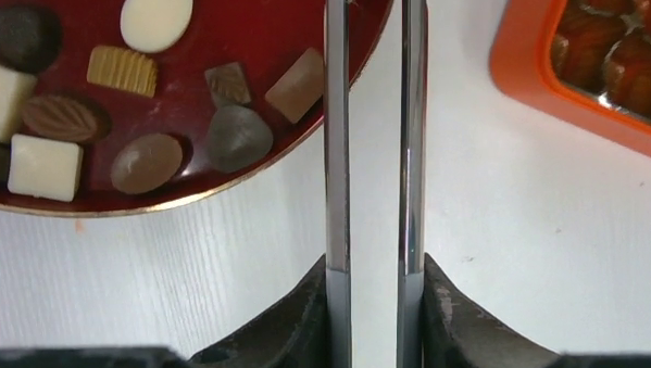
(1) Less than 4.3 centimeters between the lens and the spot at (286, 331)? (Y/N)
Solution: N
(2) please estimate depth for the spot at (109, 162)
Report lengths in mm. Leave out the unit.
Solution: 254
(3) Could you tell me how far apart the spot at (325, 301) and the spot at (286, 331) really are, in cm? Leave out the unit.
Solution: 2.1
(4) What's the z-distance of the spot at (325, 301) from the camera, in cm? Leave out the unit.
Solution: 10.5
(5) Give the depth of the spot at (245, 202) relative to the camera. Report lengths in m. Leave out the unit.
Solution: 0.269
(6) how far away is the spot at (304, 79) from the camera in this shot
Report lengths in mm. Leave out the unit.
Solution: 247
